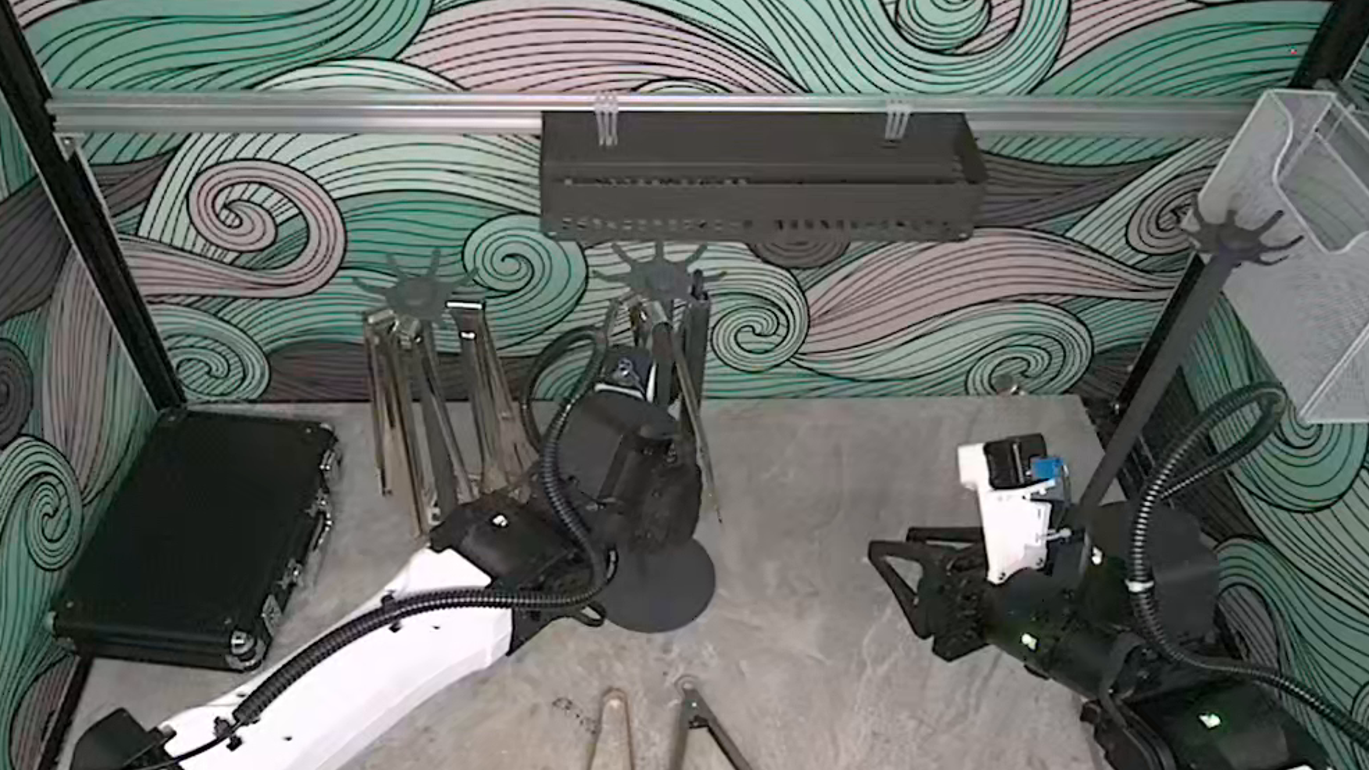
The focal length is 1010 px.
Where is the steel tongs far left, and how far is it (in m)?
(394, 334), 0.732 m
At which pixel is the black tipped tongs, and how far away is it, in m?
(695, 309), 0.782 m
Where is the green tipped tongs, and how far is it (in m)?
(691, 708), 0.964 m
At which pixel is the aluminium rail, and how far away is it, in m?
(75, 118), 0.965 m
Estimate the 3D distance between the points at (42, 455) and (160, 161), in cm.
32.1
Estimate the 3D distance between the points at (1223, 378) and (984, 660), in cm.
42.5
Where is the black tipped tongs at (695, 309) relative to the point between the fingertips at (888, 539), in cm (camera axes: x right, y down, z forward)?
-14.0, -17.7, 3.6
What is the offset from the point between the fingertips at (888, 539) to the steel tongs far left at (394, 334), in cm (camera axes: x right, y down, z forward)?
-36.3, -15.0, -1.5
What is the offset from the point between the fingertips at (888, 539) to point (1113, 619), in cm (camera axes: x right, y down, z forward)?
7.8, 3.6, -17.8
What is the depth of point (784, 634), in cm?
102.4
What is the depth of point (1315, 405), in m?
0.824
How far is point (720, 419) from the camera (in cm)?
121.3
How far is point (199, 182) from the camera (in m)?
1.055
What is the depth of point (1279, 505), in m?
1.019
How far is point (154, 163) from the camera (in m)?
1.034
